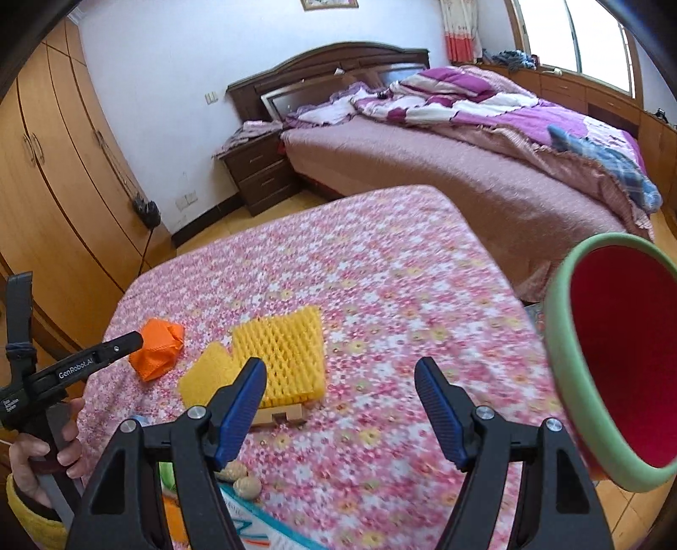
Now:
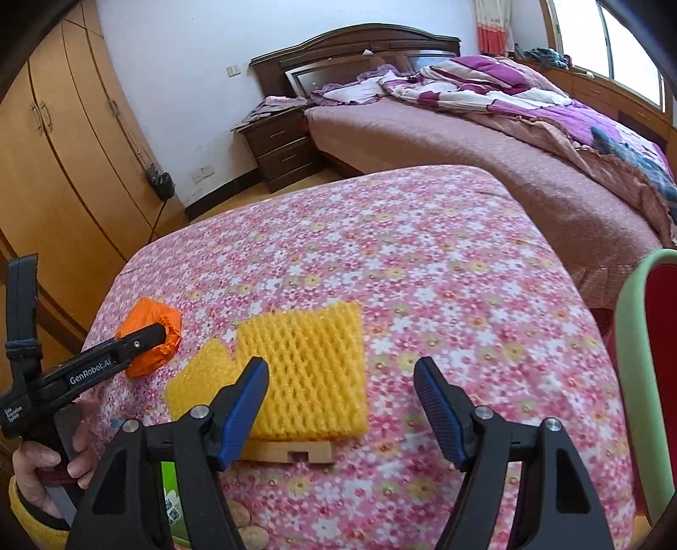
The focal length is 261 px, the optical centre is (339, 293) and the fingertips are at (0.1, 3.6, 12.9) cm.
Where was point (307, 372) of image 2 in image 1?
[284, 358]
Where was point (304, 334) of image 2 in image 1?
[280, 331]
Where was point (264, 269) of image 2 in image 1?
[250, 288]
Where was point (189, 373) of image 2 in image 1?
[196, 373]
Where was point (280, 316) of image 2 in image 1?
[263, 322]
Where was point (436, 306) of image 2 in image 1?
[378, 305]
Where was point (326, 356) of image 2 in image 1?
[296, 345]
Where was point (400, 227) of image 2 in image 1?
[354, 247]
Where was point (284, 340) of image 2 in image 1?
[267, 337]
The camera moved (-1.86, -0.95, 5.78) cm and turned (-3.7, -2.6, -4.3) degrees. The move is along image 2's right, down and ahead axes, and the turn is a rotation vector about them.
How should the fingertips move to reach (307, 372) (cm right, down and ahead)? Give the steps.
Same point in image 1: (284, 358)
Lens distortion: small
Corrected for the turn = (284, 358) rotated by (3.7, 2.6, 4.3) degrees = (293, 336)
Shift in y = 336 − 372 = -36 px
Pixels from centre = 336 − 293 = 43 px
Depth = (focal length × move down − pixels from centre × move ahead) ÷ shift = (261 × (-0.95) − 43 × 5.78) ÷ (-36) = (-247.95 − 248.54) ÷ (-36) = -496.49 ÷ (-36) = 13.8 cm
Right of the camera ≈ -1.8 cm
Down from the camera ≈ 4.3 cm
Offset = (right, down, depth) − fingertips = (-1.8, 4.3, 13.8) − (0.1, 3.6, 12.9) = (-1.9, 0.7, 0.9) cm
Would closing now pinch that exact spot? maybe
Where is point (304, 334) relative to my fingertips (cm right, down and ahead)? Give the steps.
Same point in image 1: (280, 331)
Lens distortion: small
Corrected for the turn = (280, 331) rotated by (3.7, 2.6, 4.3) degrees = (291, 310)
Shift in y = 310 − 334 = -24 px
Pixels from centre = 310 − 293 = 17 px
Depth = (focal length × move down − pixels from centre × move ahead) ÷ shift = (261 × (-0.95) − 17 × 5.78) ÷ (-24) = (-247.95 − 98.26) ÷ (-24) = -346.21 ÷ (-24) = 14.4 cm
Right of the camera = (x − centre x) × depth ÷ focal length = (304 − 339) × 14.4 ÷ 261 = -1.9 cm
Down from the camera = (y − centre y) × depth ÷ focal length = (334 − 293) × 14.4 ÷ 261 = 2.3 cm
Offset = (right, down, depth) − fingertips = (-1.9, 2.3, 14.4) − (0.1, 3.6, 12.9) = (-2.0, -1.3, 1.5) cm
Would closing now pinch that exact spot? no
